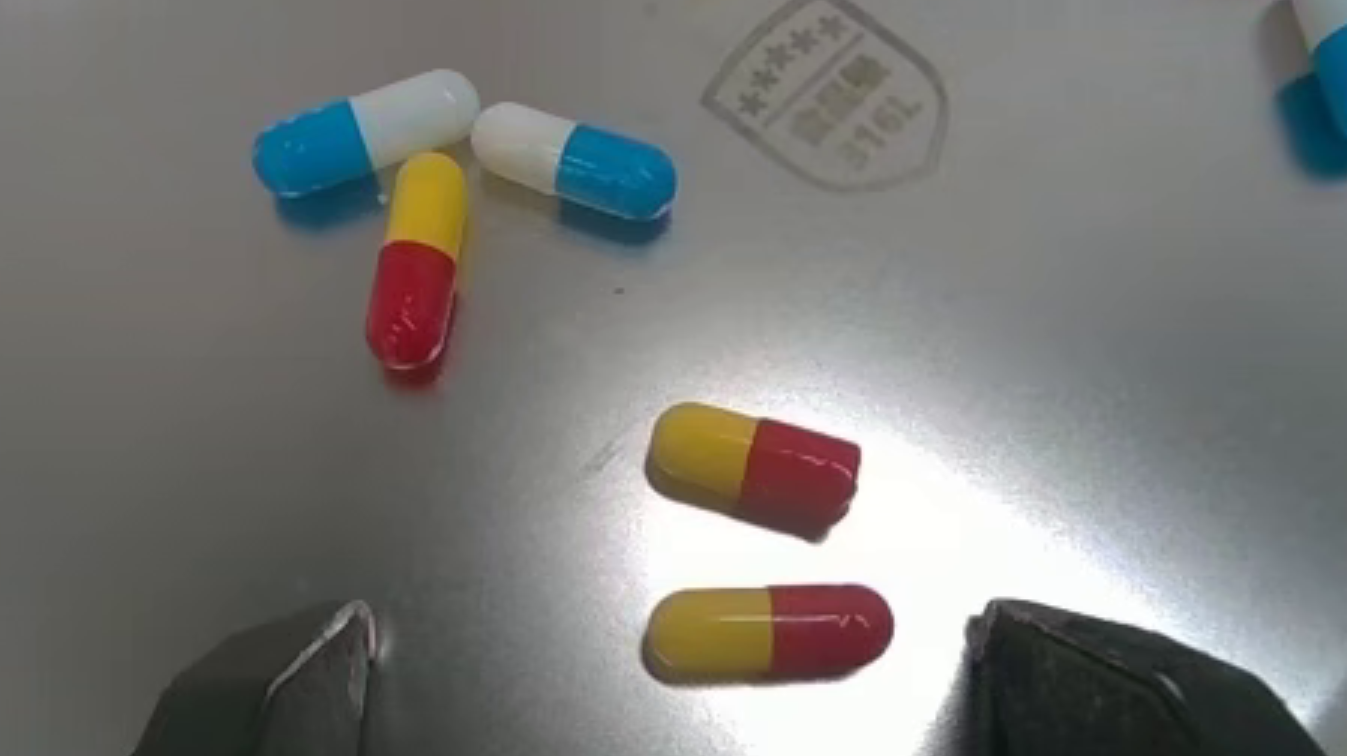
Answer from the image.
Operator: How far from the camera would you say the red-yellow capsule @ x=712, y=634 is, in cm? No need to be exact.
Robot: Approx. 10 centimetres
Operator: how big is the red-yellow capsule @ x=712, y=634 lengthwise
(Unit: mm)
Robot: Approx. 21 millimetres
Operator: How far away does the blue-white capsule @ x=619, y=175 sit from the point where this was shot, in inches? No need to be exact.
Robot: Approx. 4 inches
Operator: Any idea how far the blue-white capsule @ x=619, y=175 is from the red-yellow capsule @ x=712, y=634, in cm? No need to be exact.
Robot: Approx. 4 centimetres
